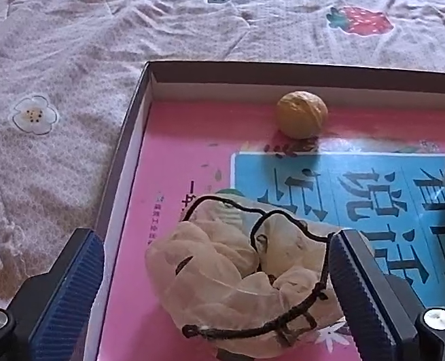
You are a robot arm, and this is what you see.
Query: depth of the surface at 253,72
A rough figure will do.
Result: About 29 centimeters.
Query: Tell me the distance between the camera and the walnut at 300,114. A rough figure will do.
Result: About 26 centimeters.
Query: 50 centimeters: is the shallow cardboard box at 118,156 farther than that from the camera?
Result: No.
